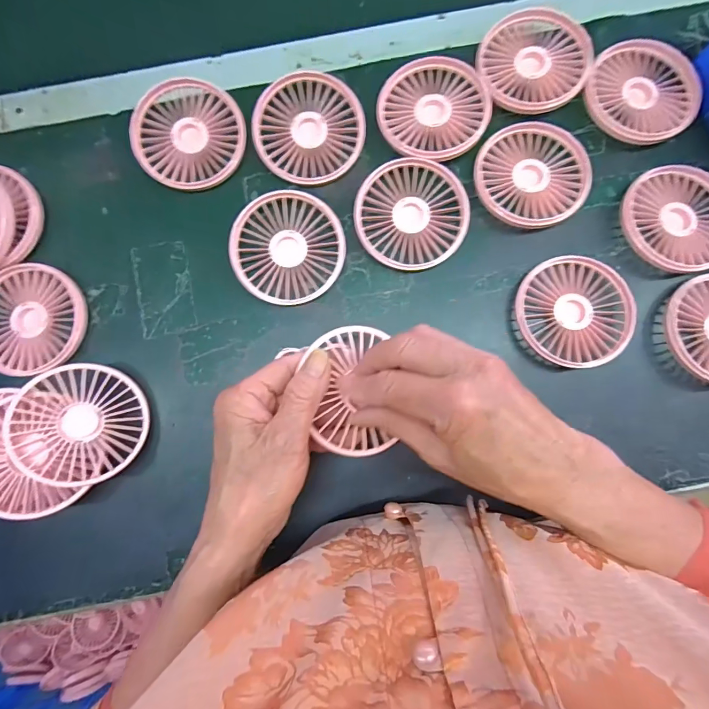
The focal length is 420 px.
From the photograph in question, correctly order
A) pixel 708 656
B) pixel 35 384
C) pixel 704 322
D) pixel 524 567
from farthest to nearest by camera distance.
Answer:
pixel 704 322
pixel 35 384
pixel 524 567
pixel 708 656

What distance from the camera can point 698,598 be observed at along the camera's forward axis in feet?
0.651

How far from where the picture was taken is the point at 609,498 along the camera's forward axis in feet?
0.735

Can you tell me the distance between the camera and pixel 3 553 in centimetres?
33.0

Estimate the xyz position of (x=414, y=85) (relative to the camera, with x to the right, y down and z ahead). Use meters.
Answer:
(0.051, -0.226, 0.351)

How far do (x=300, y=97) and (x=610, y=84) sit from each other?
0.255 m

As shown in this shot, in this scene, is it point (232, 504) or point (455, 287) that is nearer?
point (232, 504)

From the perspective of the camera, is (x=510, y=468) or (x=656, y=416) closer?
(x=510, y=468)

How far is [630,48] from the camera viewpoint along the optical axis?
0.346 metres

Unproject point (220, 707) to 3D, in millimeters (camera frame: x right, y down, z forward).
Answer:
(-57, 149, 177)

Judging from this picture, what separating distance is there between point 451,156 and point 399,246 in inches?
3.29

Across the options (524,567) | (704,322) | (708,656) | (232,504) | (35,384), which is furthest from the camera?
(704,322)

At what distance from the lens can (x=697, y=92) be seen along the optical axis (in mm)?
339

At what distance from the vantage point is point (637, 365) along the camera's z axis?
341 millimetres

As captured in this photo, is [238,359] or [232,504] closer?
[232,504]

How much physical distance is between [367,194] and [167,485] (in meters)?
0.283

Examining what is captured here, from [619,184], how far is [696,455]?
22.6cm

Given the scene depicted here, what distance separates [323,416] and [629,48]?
1.280ft

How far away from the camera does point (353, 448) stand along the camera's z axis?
28.1 cm

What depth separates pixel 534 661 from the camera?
0.503 ft

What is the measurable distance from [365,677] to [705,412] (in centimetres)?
32.6

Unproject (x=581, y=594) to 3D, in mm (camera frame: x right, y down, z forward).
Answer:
(104, 110, 191)

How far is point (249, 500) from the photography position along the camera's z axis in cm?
23.5
